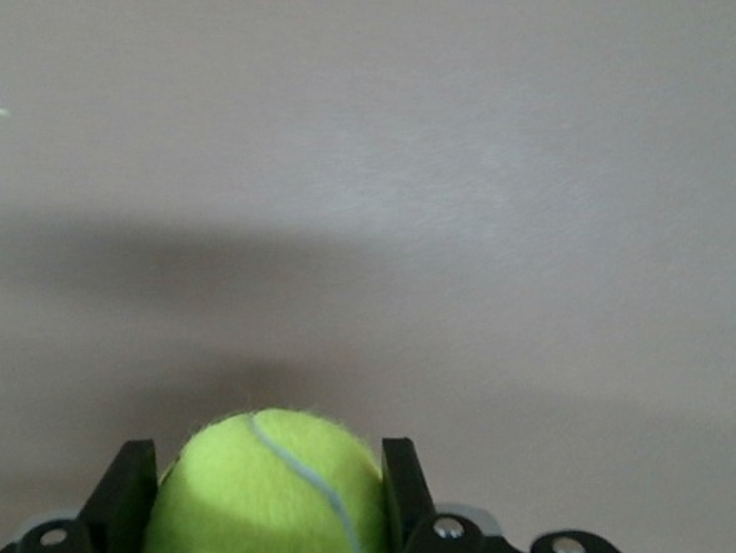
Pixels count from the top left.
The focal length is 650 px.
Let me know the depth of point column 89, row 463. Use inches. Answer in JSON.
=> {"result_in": 10.9}
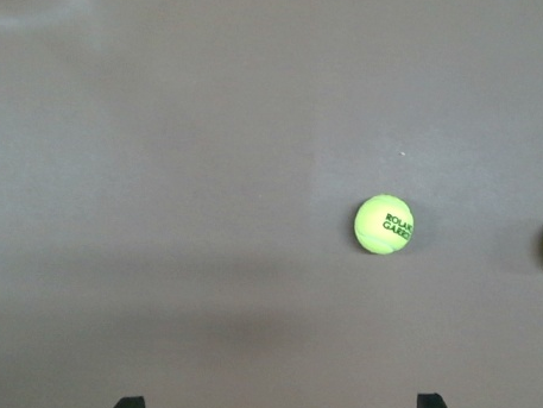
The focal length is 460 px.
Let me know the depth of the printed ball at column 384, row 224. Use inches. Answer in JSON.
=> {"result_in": 19.7}
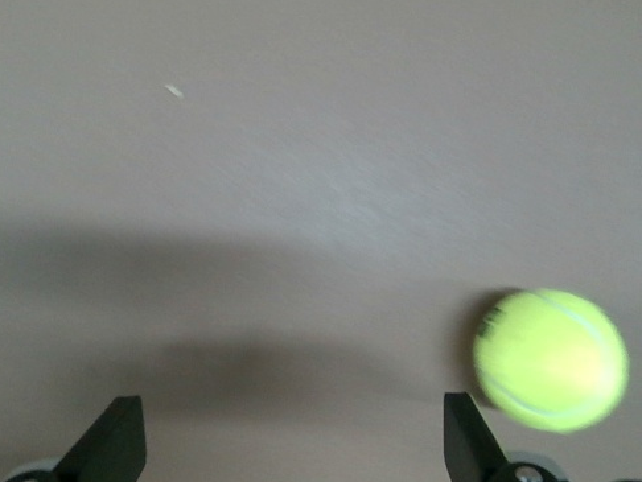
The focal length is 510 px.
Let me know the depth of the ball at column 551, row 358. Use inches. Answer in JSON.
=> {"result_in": 8.9}
